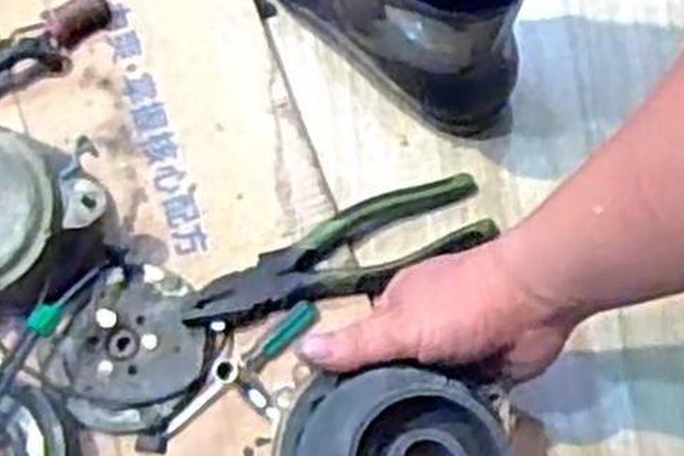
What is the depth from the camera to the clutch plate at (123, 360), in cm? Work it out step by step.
Edge pixels: (189, 284), (76, 417)
Physical size across the view ≈ 10.7 cm
Apparent size = √((189 − 76)² + (417 − 284)²) = 175 px
Focal length ≈ 1040 px
Depth = focal length × physical size ÷ apparent size = 1040 × 10.7 ÷ 175 = 63.6 cm
